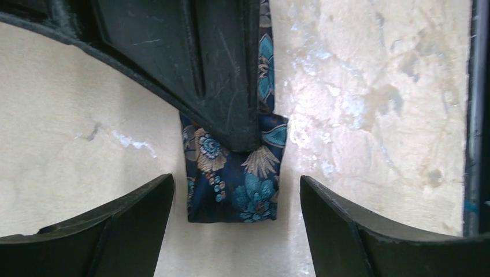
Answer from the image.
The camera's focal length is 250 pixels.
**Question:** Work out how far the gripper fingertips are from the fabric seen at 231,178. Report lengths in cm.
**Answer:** 1.9cm.

